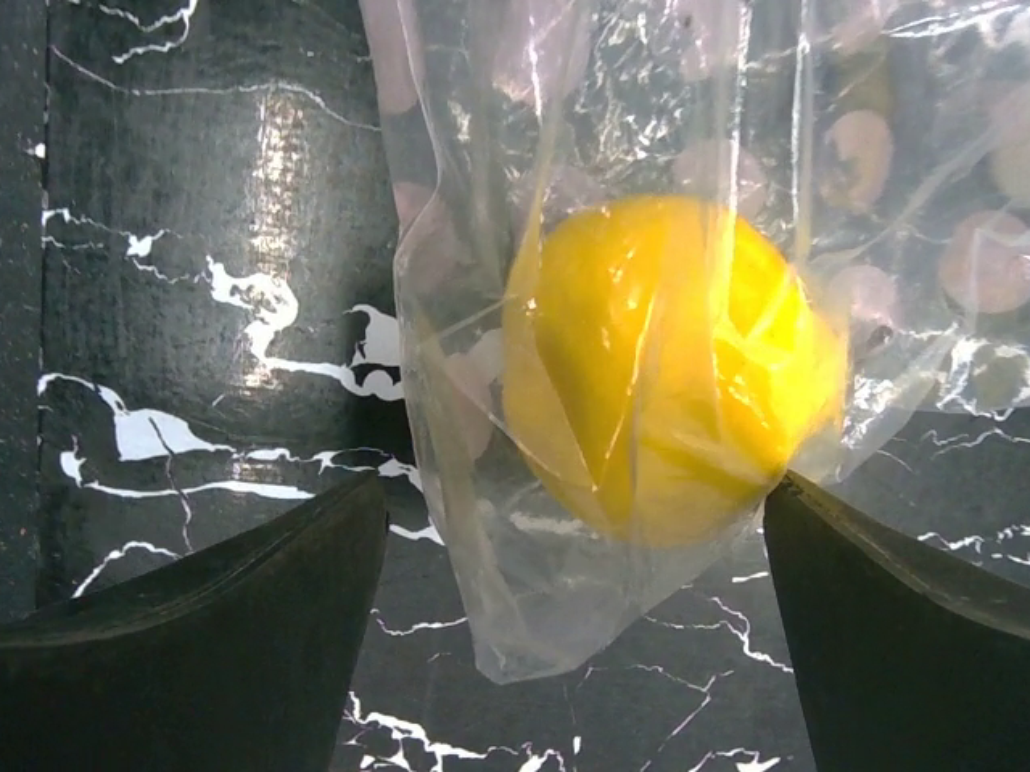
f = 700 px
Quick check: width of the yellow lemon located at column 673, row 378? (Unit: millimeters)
The yellow lemon located at column 673, row 378: about 65 mm.

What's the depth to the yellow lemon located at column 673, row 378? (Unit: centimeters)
Around 12.9 cm.

